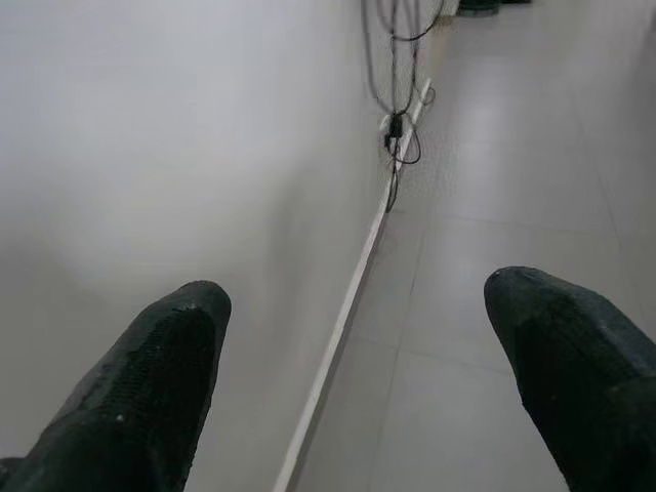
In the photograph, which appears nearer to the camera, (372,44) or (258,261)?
(258,261)

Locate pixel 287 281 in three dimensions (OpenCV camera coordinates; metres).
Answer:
(-0.062, 0.050, 0.589)

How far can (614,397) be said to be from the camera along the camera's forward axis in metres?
0.06

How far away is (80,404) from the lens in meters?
0.06

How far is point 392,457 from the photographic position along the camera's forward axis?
0.81 meters

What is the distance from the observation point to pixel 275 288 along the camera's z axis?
0.55 metres

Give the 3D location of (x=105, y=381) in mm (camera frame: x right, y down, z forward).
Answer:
(-34, 21, 63)

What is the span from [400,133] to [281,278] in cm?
78.5

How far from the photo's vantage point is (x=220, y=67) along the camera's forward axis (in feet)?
1.07

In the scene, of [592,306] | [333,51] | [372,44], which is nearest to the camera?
[592,306]

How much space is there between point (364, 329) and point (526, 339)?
3.090 feet

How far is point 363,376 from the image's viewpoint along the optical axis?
0.92 metres

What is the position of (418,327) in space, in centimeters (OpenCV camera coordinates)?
(20.7, 19.6, 100.5)

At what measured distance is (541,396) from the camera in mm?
78

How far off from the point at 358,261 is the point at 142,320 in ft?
3.28

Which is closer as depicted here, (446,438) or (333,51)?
(333,51)

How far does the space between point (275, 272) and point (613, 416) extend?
0.49 metres

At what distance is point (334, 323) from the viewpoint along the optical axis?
3.132ft

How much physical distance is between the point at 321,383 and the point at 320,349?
0.240 feet

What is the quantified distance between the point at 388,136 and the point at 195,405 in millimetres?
1162

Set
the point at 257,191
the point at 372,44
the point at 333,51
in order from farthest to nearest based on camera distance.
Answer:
the point at 372,44 > the point at 333,51 > the point at 257,191

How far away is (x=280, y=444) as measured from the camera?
0.74 meters

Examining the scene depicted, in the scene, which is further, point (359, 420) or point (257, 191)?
point (359, 420)
